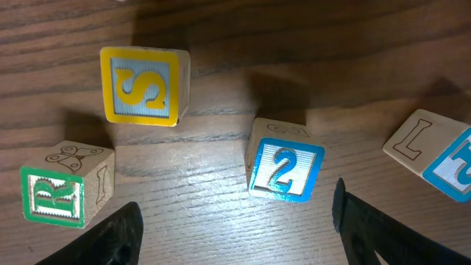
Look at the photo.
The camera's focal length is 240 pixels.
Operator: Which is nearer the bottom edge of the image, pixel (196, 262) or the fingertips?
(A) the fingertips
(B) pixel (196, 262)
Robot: (B) pixel (196, 262)
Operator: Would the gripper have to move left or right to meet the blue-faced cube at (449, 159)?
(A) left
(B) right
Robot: (B) right
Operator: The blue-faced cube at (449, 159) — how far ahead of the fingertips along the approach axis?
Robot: 0.020 meters
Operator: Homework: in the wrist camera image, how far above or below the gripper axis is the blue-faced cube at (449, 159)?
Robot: up 0.016 meters
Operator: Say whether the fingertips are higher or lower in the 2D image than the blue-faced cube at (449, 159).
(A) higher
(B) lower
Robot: (B) lower
